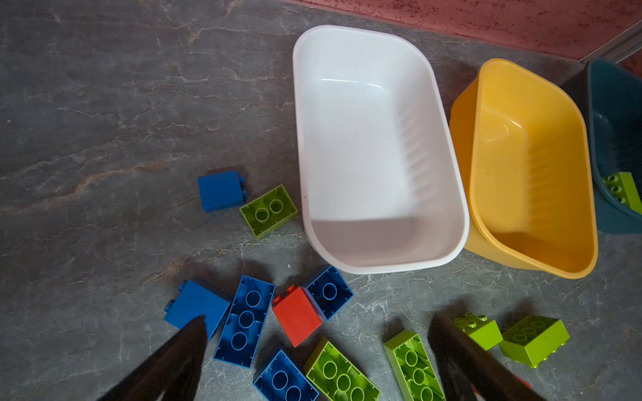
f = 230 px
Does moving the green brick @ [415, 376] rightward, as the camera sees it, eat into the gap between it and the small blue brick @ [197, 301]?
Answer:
No.
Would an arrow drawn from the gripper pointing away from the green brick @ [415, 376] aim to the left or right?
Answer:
Left.
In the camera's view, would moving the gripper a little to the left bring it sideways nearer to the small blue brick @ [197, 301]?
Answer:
Yes.
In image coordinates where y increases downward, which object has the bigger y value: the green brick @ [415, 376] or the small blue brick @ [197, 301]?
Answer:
The green brick.
